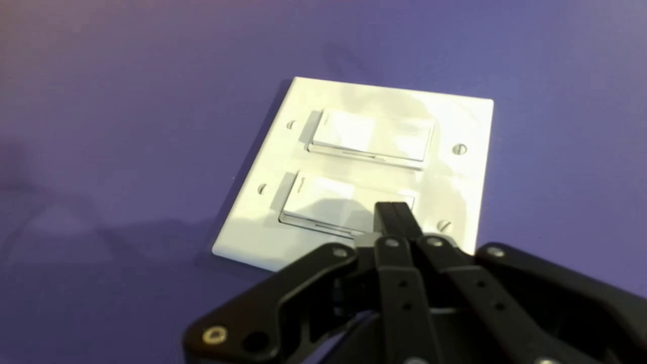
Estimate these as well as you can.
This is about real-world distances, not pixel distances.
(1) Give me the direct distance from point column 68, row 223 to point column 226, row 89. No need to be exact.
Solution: Best guess: 5 inches.
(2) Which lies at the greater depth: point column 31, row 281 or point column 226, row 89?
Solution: Point column 226, row 89 is the more distant one.
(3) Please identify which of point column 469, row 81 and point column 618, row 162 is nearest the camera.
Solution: The closer one is point column 618, row 162.
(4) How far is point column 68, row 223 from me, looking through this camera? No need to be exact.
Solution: About 9 inches from the camera.
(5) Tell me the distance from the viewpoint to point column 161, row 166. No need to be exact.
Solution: Roughly 9 inches from the viewpoint.
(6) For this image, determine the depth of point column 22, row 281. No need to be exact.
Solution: Around 8 inches.
